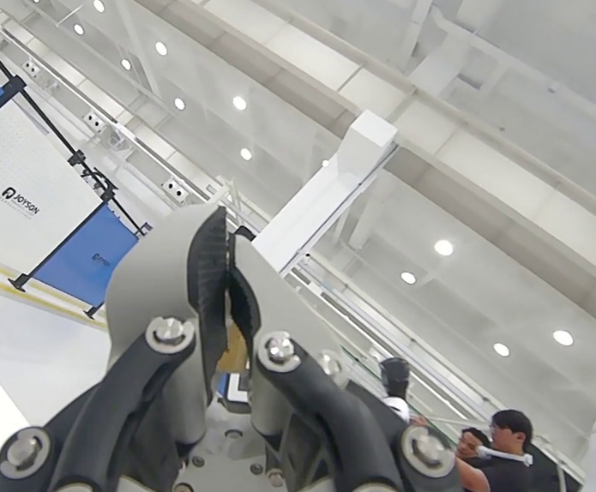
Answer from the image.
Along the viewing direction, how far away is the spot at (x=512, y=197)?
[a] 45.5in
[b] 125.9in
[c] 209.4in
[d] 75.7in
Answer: [c] 209.4in
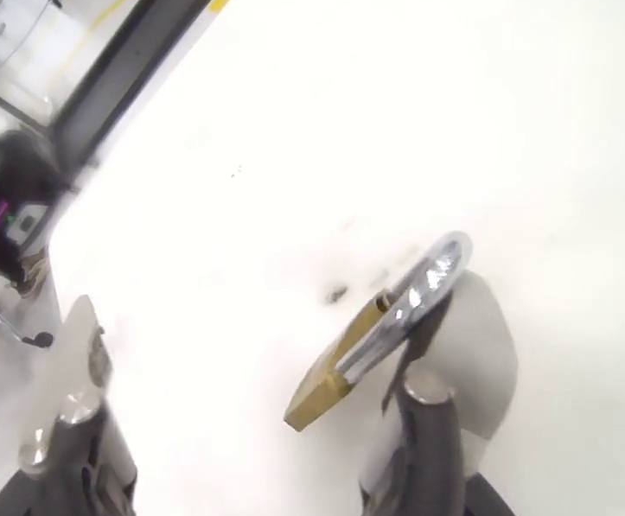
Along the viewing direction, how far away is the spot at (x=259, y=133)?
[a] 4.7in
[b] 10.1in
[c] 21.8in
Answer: [b] 10.1in
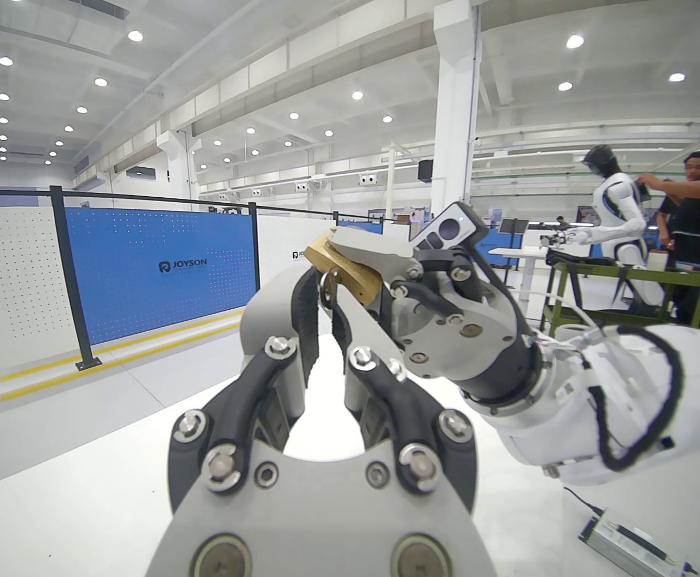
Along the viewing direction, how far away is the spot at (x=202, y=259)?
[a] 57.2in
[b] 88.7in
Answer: [b] 88.7in
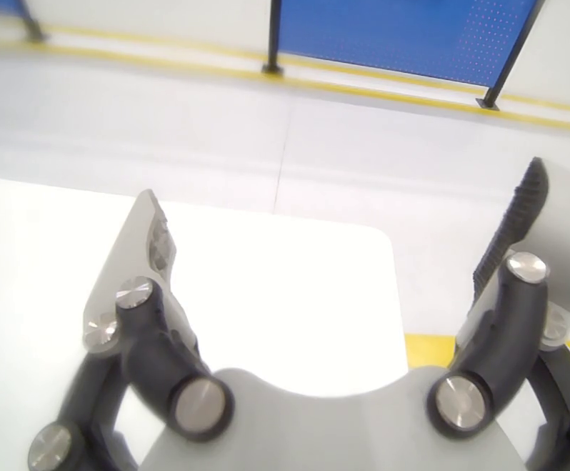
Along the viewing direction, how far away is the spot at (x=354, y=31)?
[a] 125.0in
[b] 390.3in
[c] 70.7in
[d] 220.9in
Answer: [c] 70.7in
